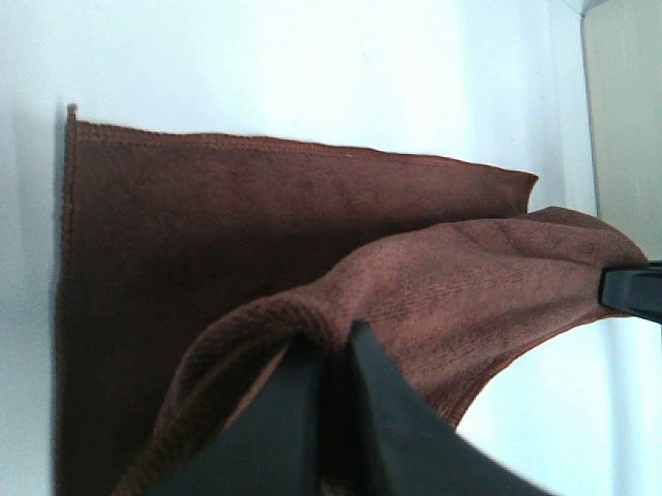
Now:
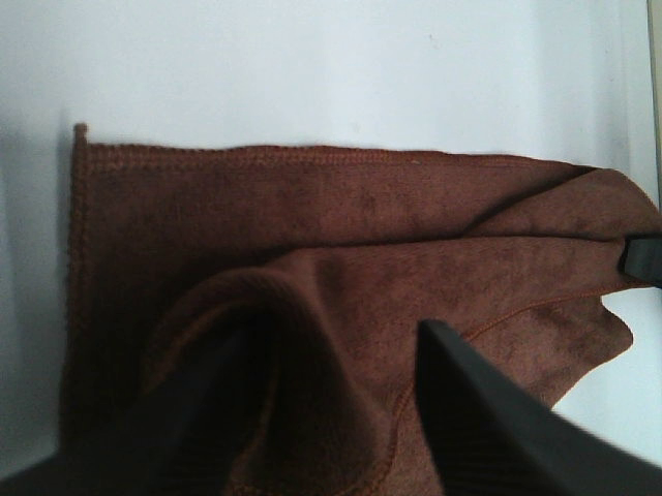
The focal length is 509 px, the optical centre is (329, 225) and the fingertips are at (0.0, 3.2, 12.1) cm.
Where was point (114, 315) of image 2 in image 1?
[95, 249]
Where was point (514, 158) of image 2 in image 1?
[443, 159]
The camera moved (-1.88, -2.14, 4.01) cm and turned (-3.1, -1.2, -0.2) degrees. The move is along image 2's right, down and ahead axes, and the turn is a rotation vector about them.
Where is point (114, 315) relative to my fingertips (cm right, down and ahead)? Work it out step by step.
Match in image 1: (95, 249)
Lens distortion: small
Without the rotation = (95, 249) rotated by (3.1, 1.2, 0.2) degrees = (108, 221)
Shift in y = 221 − 315 = -94 px
Pixels from centre = 221 − 225 = -4 px
Depth = (focal length × move down − pixels from centre × move ahead) ÷ shift = (509 × (-2.14) − (-4) × 4.01) ÷ (-94) = (-1089.26 − (-16.04)) ÷ (-94) = -1073.22 ÷ (-94) = 11.4 cm
Right of the camera = (x − centre x) × depth ÷ focal length = (114 − 329) × 11.4 ÷ 509 = -4.8 cm
Down from the camera = (y − centre y) × depth ÷ focal length = (315 − 225) × 11.4 ÷ 509 = 2.0 cm
Offset = (right, down, depth) − fingertips = (-4.8, 2.0, 11.4) − (0.0, 3.2, 12.1) = (-4.8, -1.2, -0.7) cm
Between the fingers? maybe
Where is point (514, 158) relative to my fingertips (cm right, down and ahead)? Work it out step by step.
Match in image 1: (443, 159)
Lens distortion: small
Without the rotation = (443, 159) rotated by (3.1, 1.2, 0.2) degrees = (456, 131)
Shift in x = 456 − 514 = -58 px
Pixels from centre = 456 − 329 = 127 px
Depth = (focal length × move right − pixels from centre × move ahead) ÷ shift = (509 × (-1.88) − 127 × 4.01) ÷ (-58) = (-956.92 − 509.27) ÷ (-58) = -1466.19 ÷ (-58) = 25.3 cm
Right of the camera = (x − centre x) × depth ÷ focal length = (514 − 329) × 25.3 ÷ 509 = 9.2 cm
Down from the camera = (y − centre y) × depth ÷ focal length = (158 − 225) × 25.3 ÷ 509 = -3.3 cm
Offset = (right, down, depth) − fingertips = (9.2, -3.3, 25.3) − (0.0, 3.2, 12.1) = (9.2, -6.5, 13.2) cm
Between the fingers? no
